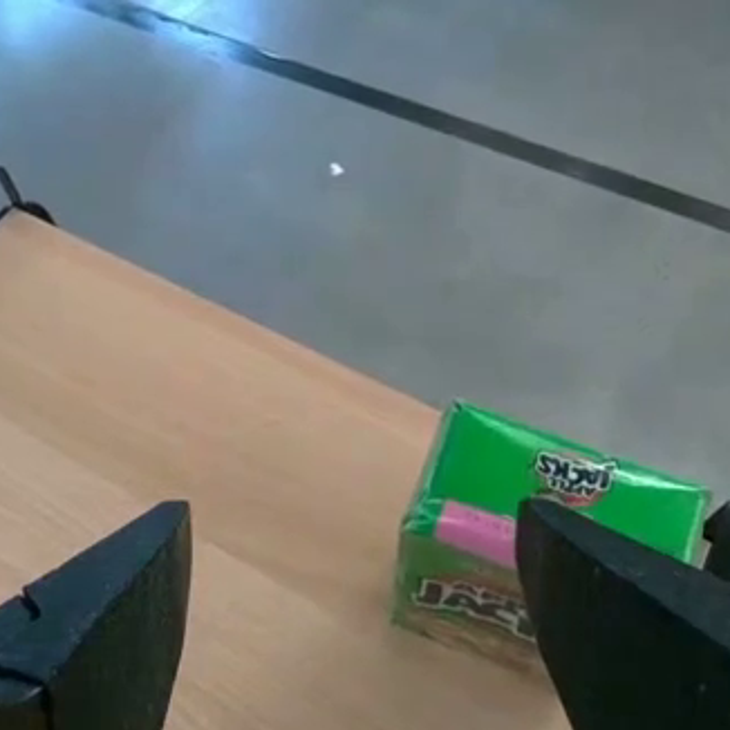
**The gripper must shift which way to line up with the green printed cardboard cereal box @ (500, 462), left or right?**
Easy: right.

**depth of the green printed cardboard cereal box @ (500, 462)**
Estimated at 0.192 m.

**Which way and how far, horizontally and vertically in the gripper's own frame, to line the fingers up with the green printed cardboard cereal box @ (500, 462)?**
Move the gripper 0.044 m to the right and 0.026 m down.

